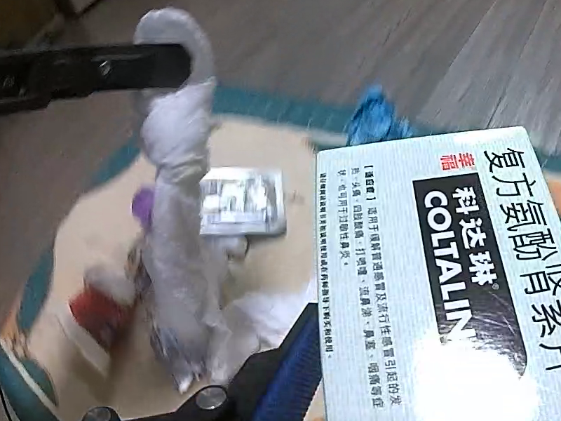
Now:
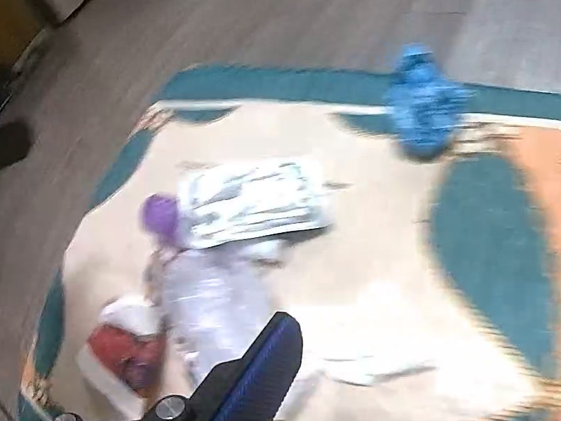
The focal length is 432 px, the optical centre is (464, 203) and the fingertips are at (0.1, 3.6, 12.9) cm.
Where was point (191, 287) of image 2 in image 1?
[166, 268]
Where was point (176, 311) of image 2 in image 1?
[151, 287]
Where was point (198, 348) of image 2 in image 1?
[166, 319]
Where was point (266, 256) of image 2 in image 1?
[233, 250]
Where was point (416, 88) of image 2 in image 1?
[374, 124]
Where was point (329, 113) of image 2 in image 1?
[299, 137]
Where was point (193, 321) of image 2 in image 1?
[164, 296]
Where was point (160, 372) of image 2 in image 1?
[128, 336]
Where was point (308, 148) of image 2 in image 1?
[280, 164]
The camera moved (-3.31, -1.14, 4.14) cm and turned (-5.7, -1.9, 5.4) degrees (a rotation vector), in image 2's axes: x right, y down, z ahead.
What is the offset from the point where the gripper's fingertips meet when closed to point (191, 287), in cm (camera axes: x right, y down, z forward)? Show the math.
In image 1: (166, 268)
Lens distortion: too large to triangulate
Depth ≈ 20.3 cm
Right of the camera ≈ -15.3 cm
Down from the camera ≈ 4.7 cm
Offset = (right, down, depth) - fingertips = (-15.3, 4.7, 20.3) - (0.1, 3.6, 12.9) = (-15.4, 1.1, 7.4) cm
Is that point where the fingertips would close? no
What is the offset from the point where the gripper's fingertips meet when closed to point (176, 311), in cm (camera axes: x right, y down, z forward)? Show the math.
In image 1: (151, 287)
Lens distortion: too large to triangulate
Depth ≈ 20.1 cm
Right of the camera ≈ -16.5 cm
Down from the camera ≈ 6.2 cm
Offset = (right, down, depth) - fingertips = (-16.5, 6.2, 20.1) - (0.1, 3.6, 12.9) = (-16.6, 2.6, 7.2) cm
Is that point where the fingertips would close? no
